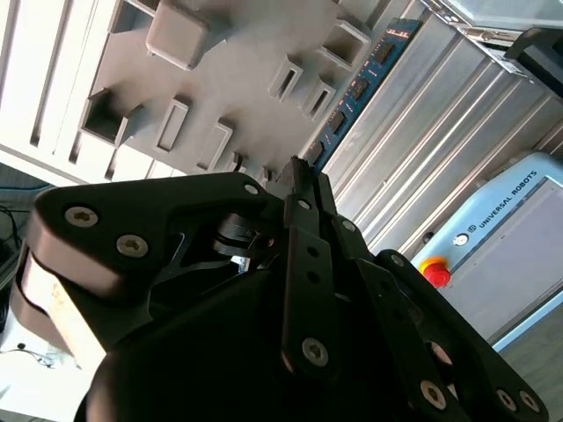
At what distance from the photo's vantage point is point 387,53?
0.151m

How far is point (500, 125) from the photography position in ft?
1.212

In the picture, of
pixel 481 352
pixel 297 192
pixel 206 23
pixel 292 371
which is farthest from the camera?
pixel 206 23

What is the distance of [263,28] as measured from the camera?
0.310m

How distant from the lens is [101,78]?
32.8 centimetres

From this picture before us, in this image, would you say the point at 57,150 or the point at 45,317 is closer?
the point at 45,317

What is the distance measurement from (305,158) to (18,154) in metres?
0.356

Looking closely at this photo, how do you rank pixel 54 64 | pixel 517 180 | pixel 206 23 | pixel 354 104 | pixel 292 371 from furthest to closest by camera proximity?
pixel 517 180
pixel 54 64
pixel 206 23
pixel 354 104
pixel 292 371

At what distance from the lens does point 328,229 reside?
129mm

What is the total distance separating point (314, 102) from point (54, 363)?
181.2cm

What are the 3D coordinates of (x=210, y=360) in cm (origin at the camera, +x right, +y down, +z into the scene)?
(-1.3, 2.8, 6.4)

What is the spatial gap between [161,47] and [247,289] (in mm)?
163

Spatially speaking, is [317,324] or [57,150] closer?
[317,324]

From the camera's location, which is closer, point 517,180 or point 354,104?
point 354,104

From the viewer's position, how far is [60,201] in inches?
3.05

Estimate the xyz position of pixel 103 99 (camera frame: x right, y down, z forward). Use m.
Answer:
(-0.169, -0.103, 0.329)

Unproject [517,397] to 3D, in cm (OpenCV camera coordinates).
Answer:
(5.9, 4.7, 8.6)

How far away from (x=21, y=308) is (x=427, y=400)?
0.312ft

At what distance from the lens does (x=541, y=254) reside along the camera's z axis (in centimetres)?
43.4

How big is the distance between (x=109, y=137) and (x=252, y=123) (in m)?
0.135

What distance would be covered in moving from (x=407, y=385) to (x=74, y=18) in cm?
37.5

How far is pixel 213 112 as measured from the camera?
0.347 meters

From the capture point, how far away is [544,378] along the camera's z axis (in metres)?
2.103
